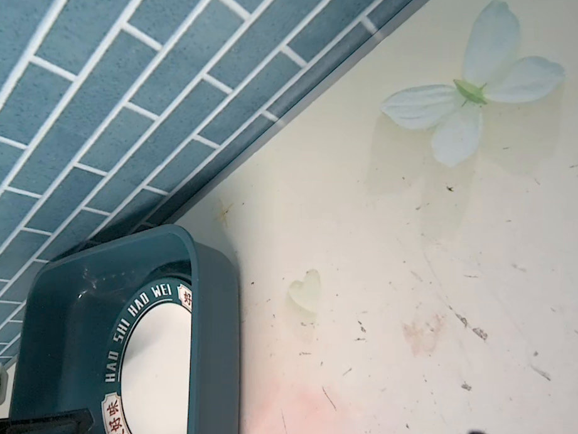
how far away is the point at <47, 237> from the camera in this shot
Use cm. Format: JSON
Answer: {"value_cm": 48.9}
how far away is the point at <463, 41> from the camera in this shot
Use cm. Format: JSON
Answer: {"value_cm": 33.1}
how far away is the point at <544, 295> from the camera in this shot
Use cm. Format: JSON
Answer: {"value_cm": 26.7}
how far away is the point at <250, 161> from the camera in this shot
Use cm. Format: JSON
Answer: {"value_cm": 43.9}
